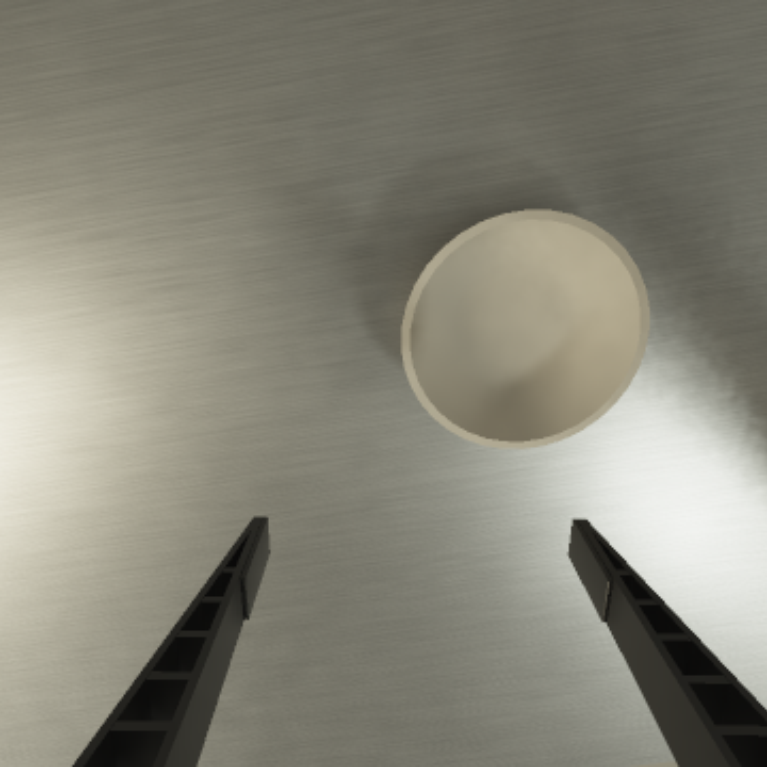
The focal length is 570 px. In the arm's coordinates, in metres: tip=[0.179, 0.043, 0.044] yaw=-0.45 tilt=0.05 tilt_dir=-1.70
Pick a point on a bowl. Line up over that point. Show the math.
Bowl: pixel (525, 329)
Spot straight below the gripper: (405, 420)
Error right in the picture ~ 0.043 m
Error up in the picture ~ 0.039 m
Picture right, in the arm's axes = (cos(yaw), sin(yaw)) = (cos(-0.45), sin(-0.45)) = (0.900, -0.435)
Picture up, in the arm's axes = (-sin(yaw), cos(yaw)) = (0.435, 0.900)
Move = error right * picture right + error up * picture up = 0.043 * (0.900, -0.435) + 0.039 * (0.435, 0.900) = (0.056, 0.016) m
Target = tip + move = (0.179, 0.043) + (0.056, 0.016) = (0.235, 0.059) m
Distance to move = sqrt(0.056**2 + 0.016**2) = 0.058 m
Lined up before the move (within 0.02 m)? 0.058 >= 0.02, so no
